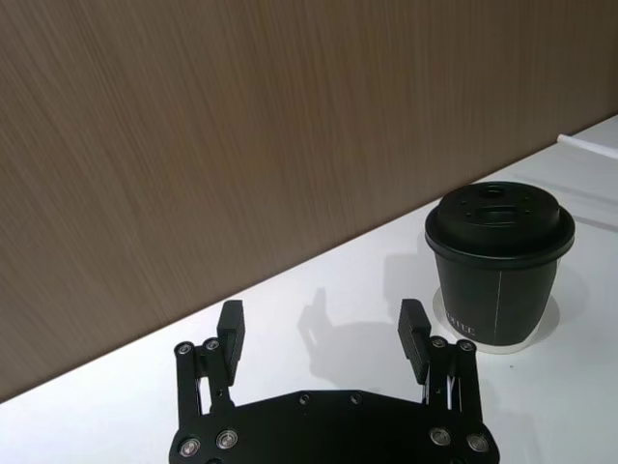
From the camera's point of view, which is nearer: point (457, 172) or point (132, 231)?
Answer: point (132, 231)
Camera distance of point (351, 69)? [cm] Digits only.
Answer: 36.7
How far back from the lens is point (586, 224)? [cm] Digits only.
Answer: 37.9
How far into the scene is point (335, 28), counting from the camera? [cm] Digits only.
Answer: 34.4
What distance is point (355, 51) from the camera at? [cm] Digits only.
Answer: 36.2
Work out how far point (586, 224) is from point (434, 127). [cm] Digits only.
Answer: 18.8
